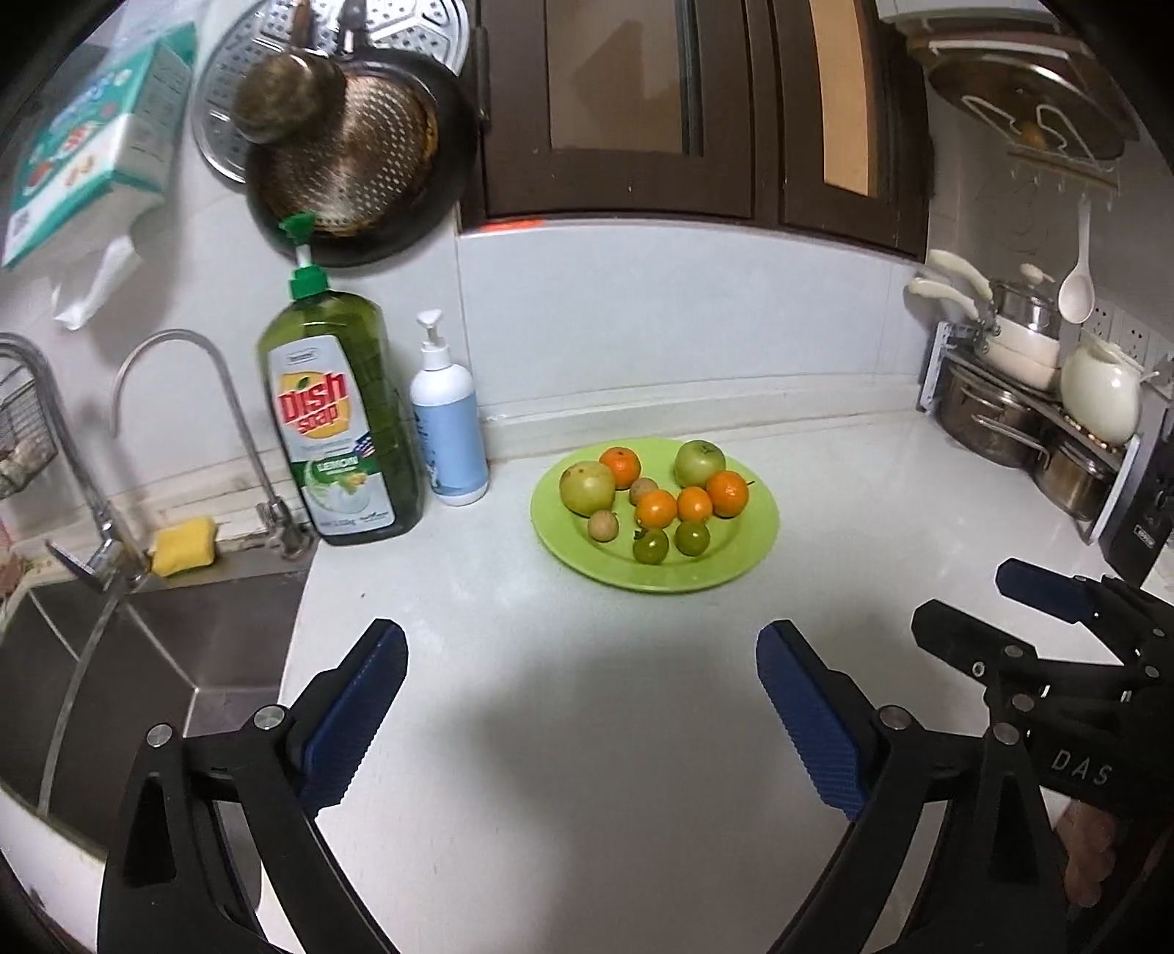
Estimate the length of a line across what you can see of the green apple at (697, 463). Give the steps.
Real size ≈ 4.9 cm
Edge pixels: (674, 463), (726, 465)
Apparent size = √((726 - 674)² + (465 - 463)²) = 52 px
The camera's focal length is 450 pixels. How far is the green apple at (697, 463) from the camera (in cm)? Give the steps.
Depth = focal length · real size / apparent size = 450 · 4.9 / 52 = 42.4 cm
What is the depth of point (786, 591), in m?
0.326
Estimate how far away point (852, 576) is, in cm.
33.1
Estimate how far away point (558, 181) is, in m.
0.411
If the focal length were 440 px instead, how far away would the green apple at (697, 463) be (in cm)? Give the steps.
Depth = focal length · real size / apparent size = 440 · 4.9 / 52 = 41.5 cm
